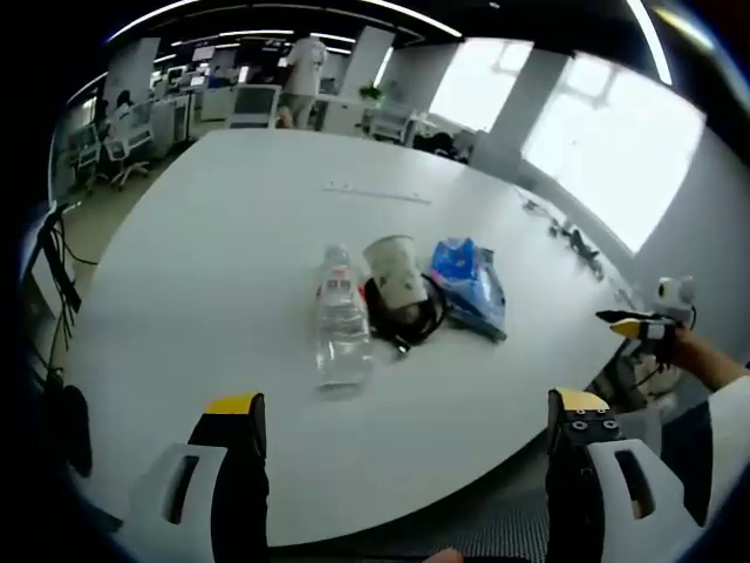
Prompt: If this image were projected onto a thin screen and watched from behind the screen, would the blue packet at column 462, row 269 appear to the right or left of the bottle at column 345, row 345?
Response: left

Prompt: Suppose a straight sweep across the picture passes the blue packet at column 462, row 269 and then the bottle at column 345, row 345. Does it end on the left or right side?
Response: left

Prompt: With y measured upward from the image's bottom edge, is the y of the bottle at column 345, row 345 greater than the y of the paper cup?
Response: no

